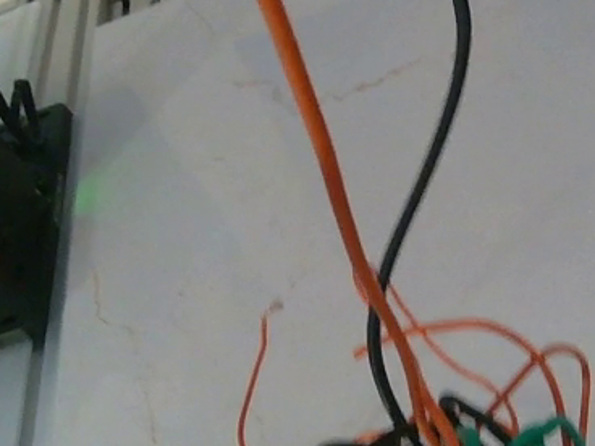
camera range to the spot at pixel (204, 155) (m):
0.403
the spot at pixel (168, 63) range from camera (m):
0.484
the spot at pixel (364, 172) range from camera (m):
0.347
